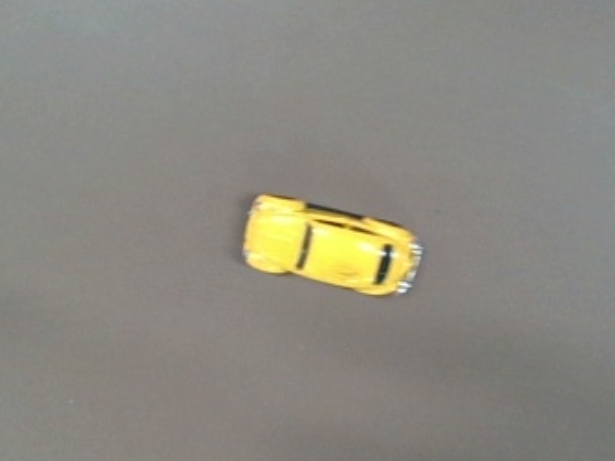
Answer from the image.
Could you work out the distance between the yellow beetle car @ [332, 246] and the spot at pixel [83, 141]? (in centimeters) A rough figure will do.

17 centimetres.

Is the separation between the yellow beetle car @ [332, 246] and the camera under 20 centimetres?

Nope.

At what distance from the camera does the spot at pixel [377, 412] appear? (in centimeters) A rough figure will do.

48 centimetres.

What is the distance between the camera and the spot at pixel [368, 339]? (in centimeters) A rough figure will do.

47 centimetres.

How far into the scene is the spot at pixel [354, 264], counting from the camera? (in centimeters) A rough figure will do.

43 centimetres.

